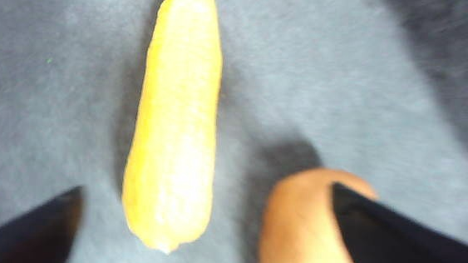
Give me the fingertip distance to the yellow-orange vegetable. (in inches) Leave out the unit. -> 2.1
